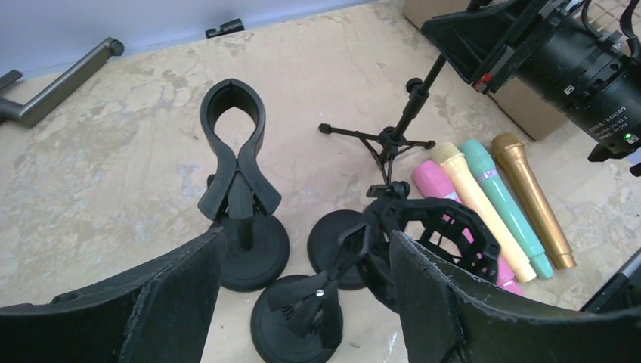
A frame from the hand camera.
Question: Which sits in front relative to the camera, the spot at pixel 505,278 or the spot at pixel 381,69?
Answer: The spot at pixel 505,278.

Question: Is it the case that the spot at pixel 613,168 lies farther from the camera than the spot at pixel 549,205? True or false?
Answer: True.

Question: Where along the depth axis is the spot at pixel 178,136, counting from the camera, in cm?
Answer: 48.1cm.

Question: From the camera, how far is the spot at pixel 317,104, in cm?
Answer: 56.0cm.

